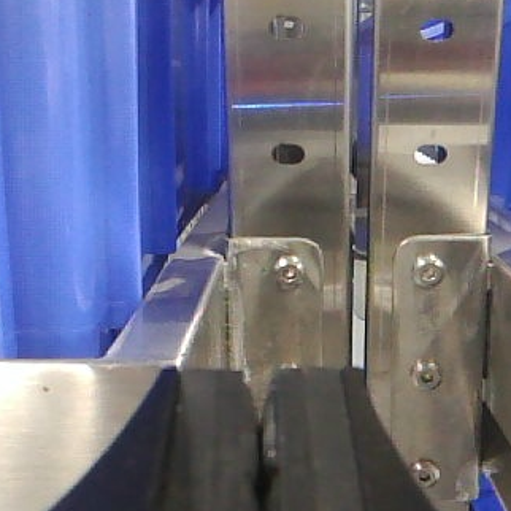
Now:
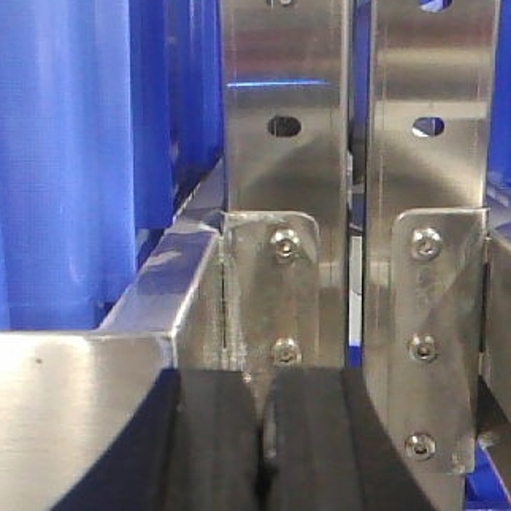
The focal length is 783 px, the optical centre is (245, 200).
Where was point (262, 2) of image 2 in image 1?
[267, 31]
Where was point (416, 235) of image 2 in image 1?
[419, 261]
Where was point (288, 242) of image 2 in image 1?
[291, 268]
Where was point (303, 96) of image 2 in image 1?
[307, 120]
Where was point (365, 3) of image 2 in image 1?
[368, 28]
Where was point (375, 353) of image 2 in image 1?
[379, 378]
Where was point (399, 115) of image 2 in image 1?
[401, 140]
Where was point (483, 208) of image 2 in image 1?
[485, 235]
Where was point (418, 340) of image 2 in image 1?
[421, 366]
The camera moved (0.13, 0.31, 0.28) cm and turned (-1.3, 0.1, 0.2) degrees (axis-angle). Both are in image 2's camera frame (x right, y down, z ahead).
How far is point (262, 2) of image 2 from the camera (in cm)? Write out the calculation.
Match in image 1: (267, 31)
Lens distortion: small
Without the rotation = (267, 31) rotated by (1.3, -0.1, -0.2) degrees = (265, 12)
Parallax in y = 12 - 2 = 10 px
Pixels from centre = 12 - 200 = -188 px
Depth = (focal length * move down - pixels from centre * move ahead) / parallax = (783 * 0.31 - (-188) * 0.28) / 10 = (242.73 - (-52.64)) / 10 = 295.37 / 10 = 29.5 cm
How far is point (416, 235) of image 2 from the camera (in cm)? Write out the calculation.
Match in image 1: (419, 261)
Lens distortion: small
Without the rotation = (419, 261) rotated by (1.3, -0.1, -0.2) degrees = (417, 243)
Parallax in y = 243 - 235 = 8 px, too small to triangulate
Depth ≈ 32.8 cm
